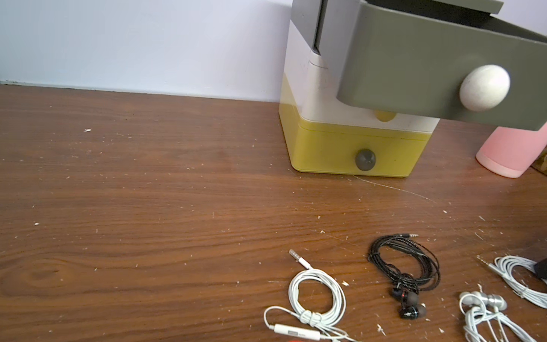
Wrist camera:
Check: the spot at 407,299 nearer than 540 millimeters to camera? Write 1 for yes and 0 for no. 1
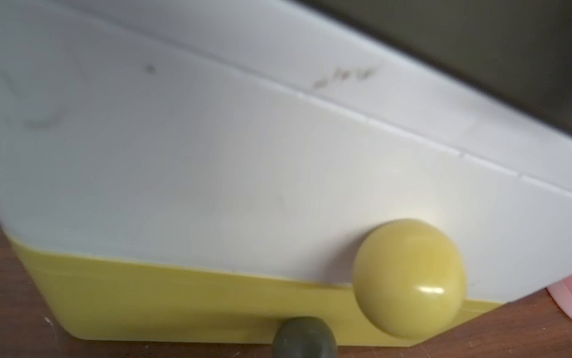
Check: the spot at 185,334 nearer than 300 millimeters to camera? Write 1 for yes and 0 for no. 1
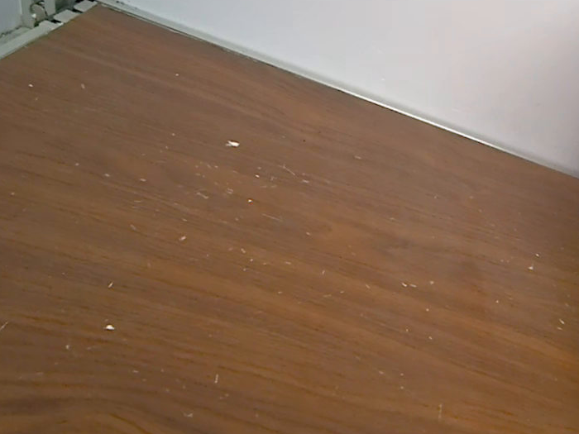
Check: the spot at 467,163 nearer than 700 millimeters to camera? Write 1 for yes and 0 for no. 1
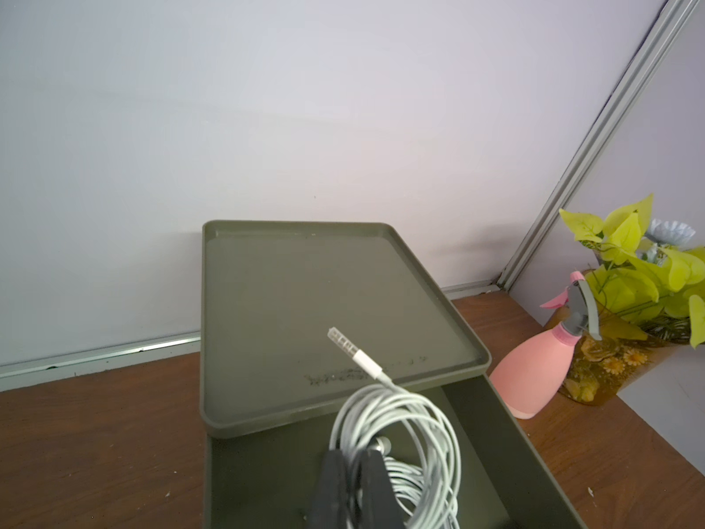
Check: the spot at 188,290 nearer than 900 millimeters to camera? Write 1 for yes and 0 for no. 1
